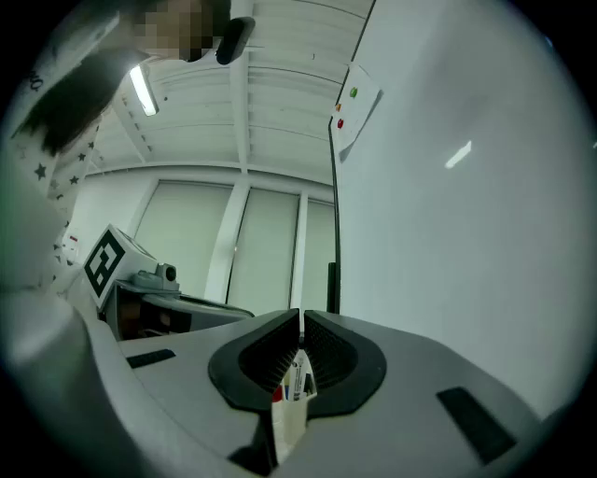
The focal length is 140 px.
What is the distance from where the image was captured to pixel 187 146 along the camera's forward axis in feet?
5.28

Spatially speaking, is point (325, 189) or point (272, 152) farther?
point (325, 189)

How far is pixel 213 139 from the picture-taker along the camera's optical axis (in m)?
1.57

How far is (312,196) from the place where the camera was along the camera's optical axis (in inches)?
83.09

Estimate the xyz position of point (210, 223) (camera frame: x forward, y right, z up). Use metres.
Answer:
(1.839, -1.289, 0.196)

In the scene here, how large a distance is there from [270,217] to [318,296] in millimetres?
1301

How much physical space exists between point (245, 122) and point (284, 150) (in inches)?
24.41

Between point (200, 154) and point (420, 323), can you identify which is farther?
point (200, 154)

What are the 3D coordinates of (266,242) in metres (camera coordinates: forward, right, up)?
(1.924, -0.460, -0.071)

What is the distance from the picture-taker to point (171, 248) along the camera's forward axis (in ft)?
5.39

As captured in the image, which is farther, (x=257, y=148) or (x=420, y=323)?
(x=257, y=148)

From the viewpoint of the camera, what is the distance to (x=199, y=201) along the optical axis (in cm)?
189.3

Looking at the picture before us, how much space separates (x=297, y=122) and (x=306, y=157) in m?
0.50

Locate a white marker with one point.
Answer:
(297,377)

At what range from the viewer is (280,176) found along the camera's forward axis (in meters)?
2.04

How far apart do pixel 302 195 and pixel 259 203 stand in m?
0.66

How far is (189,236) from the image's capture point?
173.8 cm

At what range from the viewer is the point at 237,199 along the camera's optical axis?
1877mm
